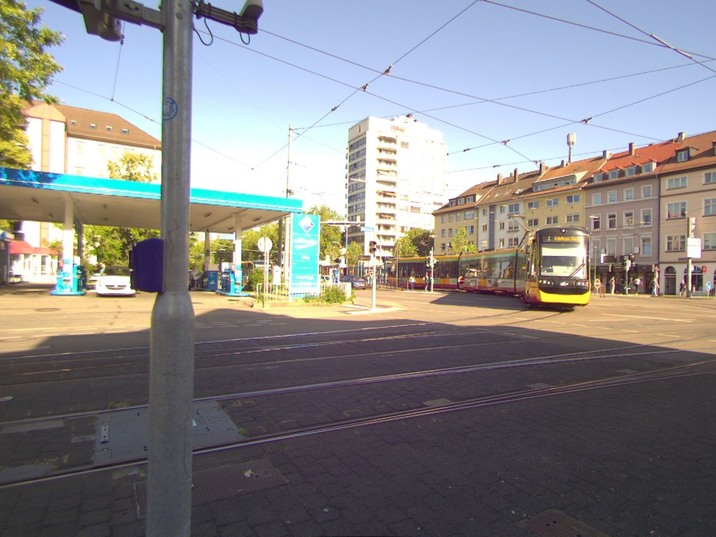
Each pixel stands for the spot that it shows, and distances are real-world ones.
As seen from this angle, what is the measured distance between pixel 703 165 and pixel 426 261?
36320mm

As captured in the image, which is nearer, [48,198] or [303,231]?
[303,231]

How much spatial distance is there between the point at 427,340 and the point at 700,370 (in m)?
4.38

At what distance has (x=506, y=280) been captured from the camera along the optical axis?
30.9 metres

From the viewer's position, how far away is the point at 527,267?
63.7 ft

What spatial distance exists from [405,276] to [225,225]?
2074 centimetres

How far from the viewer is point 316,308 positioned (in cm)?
1716

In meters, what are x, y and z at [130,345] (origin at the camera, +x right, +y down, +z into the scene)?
(-4.06, 1.32, 7.93)

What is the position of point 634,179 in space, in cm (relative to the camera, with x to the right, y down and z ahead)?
(3595, -1114, 5671)

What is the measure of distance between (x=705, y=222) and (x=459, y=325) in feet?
175

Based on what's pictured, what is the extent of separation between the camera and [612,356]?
747 cm

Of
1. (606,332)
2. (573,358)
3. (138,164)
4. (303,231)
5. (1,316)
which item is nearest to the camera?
(573,358)

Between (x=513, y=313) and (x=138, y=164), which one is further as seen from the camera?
(x=138, y=164)

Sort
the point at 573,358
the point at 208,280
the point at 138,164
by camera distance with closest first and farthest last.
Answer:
1. the point at 573,358
2. the point at 208,280
3. the point at 138,164

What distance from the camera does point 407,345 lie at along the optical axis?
8.15m

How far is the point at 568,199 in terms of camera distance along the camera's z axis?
2562 inches

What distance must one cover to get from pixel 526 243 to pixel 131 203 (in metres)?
20.1

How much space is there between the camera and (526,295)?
1978cm

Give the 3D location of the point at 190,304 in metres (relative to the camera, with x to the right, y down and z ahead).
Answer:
(-6.59, 1.38, 17.49)

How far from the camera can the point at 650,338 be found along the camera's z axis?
953cm

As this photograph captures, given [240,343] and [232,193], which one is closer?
[240,343]

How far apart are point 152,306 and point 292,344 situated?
34.8 feet

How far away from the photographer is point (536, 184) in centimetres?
7064
